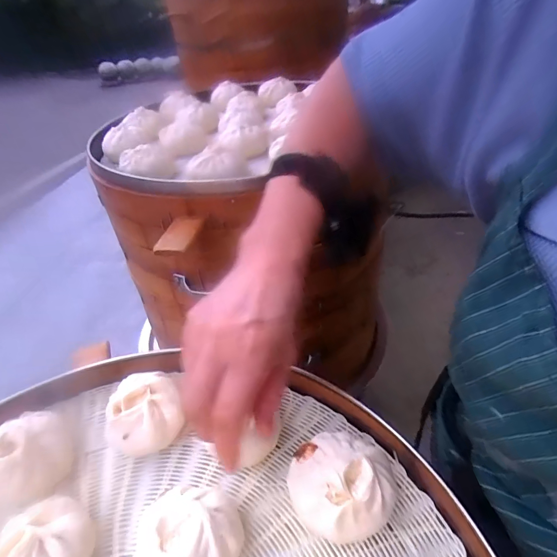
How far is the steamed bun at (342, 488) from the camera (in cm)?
26.9
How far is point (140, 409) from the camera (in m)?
0.302
